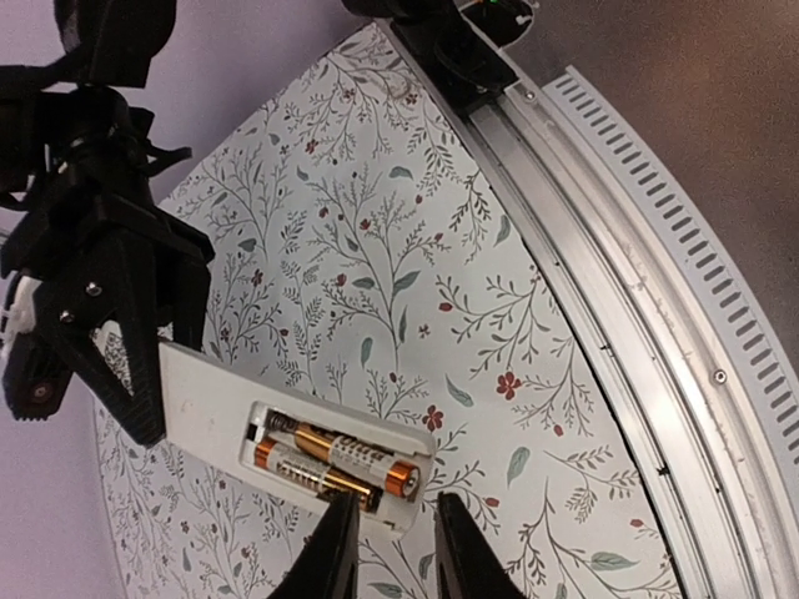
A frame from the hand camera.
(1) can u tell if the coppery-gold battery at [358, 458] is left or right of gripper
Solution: Left.
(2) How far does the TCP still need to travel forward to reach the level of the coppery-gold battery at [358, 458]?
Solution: 0.026 m.
